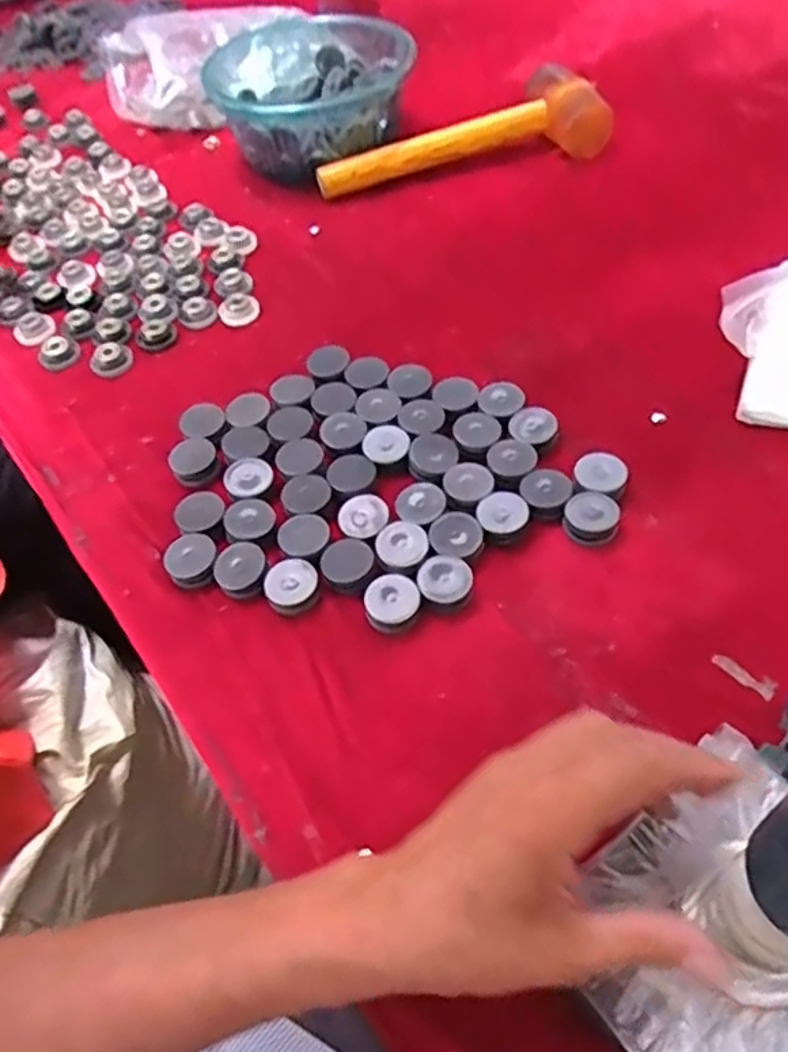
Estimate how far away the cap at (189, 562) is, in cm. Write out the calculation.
Opposite edges: (189, 534), (189, 590)
Real size parallel to the image plane ≈ 3.6 cm
Apparent size = 590 - 534 = 56 px
Focal length ≈ 760 px
Distance = focal length * real size / apparent size = 760 * 3.6 / 56 = 48.9 cm
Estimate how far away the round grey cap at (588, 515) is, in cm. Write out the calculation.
Opposite edges: (562, 518), (620, 518)
Real size parallel to the image plane ≈ 3.7 cm
Apparent size = 620 - 562 = 58 px
Distance = focal length * real size / apparent size = 760 * 3.7 / 58 = 48.5 cm
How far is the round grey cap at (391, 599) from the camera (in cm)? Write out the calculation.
Opposite edges: (391, 573), (391, 633)
Real size parallel to the image plane ≈ 3.6 cm
Apparent size = 633 - 573 = 60 px
Distance = focal length * real size / apparent size = 760 * 3.6 / 60 = 45.6 cm
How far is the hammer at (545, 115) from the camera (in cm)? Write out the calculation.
Opposite edges: (315, 172), (613, 124)
Real size parallel to the image plane ≈ 30.3 cm
Apparent size = sqrt((613 - 315)^2 + (172 - 124)^2) = 302 px
Distance = focal length * real size / apparent size = 760 * 30.3 / 302 = 76.3 cm
